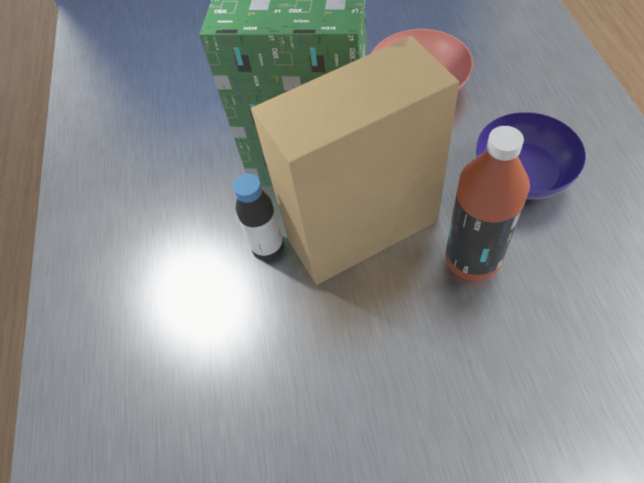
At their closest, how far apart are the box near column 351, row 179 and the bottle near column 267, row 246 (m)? 0.006
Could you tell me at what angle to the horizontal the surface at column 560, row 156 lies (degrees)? 38
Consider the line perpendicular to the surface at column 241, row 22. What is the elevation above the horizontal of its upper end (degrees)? 90
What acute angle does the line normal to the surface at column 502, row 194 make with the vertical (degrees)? 63
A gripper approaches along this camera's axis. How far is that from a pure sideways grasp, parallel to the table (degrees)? 58
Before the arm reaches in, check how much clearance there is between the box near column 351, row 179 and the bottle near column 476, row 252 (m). 0.032
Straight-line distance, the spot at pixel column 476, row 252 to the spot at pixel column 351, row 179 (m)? 0.170
